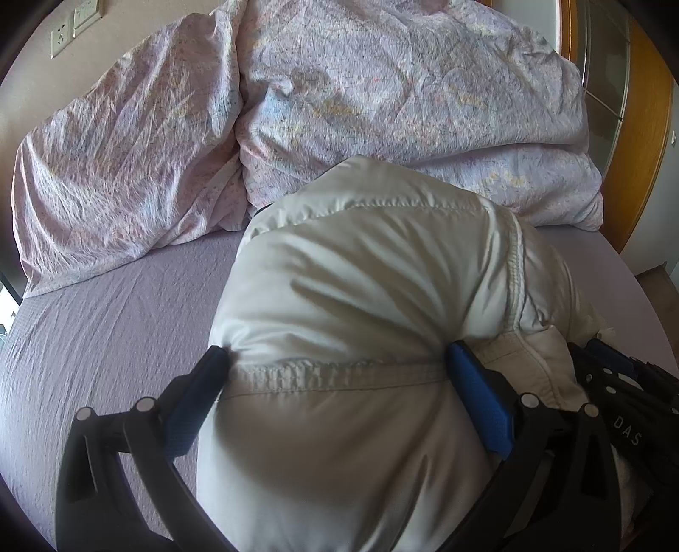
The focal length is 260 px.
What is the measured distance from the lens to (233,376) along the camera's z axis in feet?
0.324

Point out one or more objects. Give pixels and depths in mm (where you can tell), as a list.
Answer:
- lilac bed sheet [106, 340]
- crumpled pink floral duvet [382, 106]: 222 mm

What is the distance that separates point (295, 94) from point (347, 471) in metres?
0.301

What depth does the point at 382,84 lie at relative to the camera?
0.210m

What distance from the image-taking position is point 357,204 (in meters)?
0.114

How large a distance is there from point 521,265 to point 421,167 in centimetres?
19.9

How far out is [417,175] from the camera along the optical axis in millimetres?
125

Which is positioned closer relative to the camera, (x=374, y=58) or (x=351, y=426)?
(x=351, y=426)

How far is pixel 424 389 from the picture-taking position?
9.6 cm

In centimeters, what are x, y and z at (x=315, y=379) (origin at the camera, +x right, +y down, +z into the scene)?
(-0.8, 3.7, 9.0)

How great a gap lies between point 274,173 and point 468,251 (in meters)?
0.208

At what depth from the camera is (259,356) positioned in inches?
3.81

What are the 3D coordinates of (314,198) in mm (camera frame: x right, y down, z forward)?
(-11, -37, 119)

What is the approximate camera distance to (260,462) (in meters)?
0.071

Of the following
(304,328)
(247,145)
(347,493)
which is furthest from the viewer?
(247,145)

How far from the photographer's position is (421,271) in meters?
0.105

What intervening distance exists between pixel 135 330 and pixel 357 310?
23.4cm

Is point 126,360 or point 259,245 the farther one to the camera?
point 126,360
